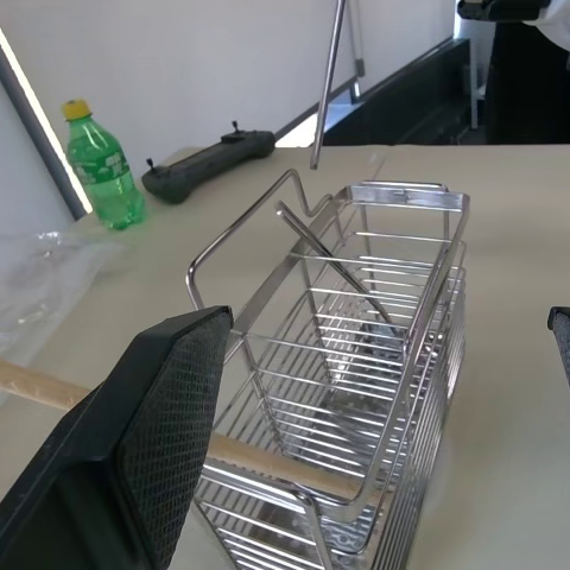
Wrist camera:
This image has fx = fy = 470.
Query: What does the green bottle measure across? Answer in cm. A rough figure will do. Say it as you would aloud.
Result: Six centimetres
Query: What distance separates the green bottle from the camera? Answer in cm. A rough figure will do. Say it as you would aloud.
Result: Fifty-eight centimetres
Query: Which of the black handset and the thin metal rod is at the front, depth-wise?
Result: The thin metal rod
